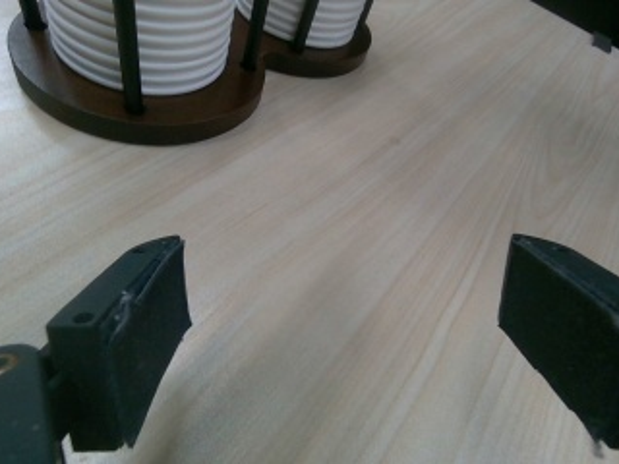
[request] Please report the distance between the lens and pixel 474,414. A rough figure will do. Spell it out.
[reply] one hundred thirty-seven millimetres
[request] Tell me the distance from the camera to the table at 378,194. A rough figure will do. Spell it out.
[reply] one hundred ninety-one millimetres
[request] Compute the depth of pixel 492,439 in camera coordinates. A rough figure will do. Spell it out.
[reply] one hundred thirty-three millimetres
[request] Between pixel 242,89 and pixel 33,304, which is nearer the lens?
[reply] pixel 33,304
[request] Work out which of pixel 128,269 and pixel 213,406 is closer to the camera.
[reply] pixel 128,269
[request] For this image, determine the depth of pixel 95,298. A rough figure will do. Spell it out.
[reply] sixty-four millimetres
